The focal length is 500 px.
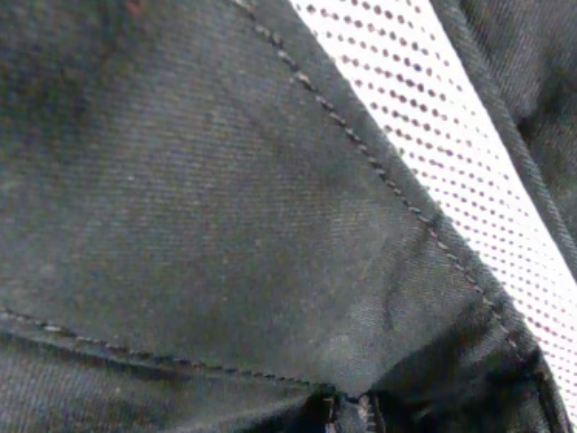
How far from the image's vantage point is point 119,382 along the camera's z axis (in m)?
0.084

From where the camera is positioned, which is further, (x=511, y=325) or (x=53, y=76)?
(x=511, y=325)

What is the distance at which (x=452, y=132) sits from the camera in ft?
0.233

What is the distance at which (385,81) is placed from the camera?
0.069 metres

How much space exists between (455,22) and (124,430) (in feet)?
0.270

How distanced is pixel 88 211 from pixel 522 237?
0.214ft

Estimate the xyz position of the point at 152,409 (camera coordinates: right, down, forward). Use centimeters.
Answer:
(-2.3, 3.3, 8.7)

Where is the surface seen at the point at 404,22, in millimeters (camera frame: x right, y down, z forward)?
(15, -26, 65)

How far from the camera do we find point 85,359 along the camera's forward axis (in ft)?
0.266

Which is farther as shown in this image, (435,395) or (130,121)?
(435,395)

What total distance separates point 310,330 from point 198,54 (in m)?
0.048

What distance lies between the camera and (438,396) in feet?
0.314

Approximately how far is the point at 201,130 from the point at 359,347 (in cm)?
4.7

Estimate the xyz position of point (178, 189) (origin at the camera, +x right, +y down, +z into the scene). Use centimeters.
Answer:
(-1.5, -0.4, 7.3)

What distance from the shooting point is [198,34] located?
0.216ft

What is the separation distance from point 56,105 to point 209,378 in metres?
0.049

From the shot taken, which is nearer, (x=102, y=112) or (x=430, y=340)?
(x=102, y=112)

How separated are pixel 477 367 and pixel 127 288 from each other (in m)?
0.065

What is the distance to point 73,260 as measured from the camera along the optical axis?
2.93 inches

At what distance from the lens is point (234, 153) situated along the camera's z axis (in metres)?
0.073

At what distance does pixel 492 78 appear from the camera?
0.068m
